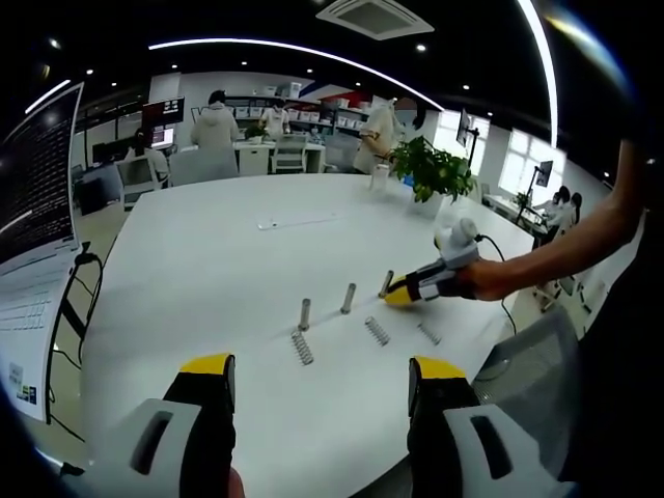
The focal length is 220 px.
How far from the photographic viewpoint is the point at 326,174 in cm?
126.9

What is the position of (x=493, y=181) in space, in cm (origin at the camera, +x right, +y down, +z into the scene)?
(407.3, -190.4, 396.6)

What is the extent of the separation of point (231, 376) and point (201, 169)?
4.323 ft

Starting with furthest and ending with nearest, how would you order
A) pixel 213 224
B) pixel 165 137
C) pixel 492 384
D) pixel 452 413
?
pixel 165 137
pixel 213 224
pixel 492 384
pixel 452 413

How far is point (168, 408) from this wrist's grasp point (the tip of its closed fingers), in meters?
0.090

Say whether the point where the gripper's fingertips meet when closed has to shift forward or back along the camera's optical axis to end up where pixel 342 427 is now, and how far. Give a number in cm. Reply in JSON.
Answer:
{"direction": "forward", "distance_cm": 8.5}

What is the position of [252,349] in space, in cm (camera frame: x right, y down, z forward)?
(-10.4, 12.6, 27.7)

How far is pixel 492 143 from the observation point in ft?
12.234

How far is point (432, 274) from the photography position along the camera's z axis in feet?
1.203

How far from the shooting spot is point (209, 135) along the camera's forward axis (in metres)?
1.852

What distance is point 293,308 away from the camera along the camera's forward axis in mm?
356

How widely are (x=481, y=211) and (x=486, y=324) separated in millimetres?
1374

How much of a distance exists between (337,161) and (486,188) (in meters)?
2.347

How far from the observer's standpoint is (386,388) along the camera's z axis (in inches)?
9.88

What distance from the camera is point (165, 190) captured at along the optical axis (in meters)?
0.797

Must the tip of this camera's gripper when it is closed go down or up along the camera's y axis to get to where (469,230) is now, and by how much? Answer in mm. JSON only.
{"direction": "up", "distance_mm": 102}

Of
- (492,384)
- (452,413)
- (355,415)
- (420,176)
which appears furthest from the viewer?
(420,176)

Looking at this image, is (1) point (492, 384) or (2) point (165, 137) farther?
(2) point (165, 137)

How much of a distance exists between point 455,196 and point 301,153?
8.675 feet

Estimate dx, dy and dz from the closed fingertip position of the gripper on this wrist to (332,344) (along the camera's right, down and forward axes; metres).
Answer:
(0.005, 0.068, 0.190)

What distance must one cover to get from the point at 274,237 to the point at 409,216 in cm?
57.0

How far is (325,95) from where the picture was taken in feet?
15.674

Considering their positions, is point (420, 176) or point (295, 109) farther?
point (295, 109)

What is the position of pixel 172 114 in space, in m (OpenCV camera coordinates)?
(-2.085, -1.956, 1.929)

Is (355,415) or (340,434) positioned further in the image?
(355,415)

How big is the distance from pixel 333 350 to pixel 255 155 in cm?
294.4

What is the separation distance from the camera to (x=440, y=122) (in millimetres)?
4636
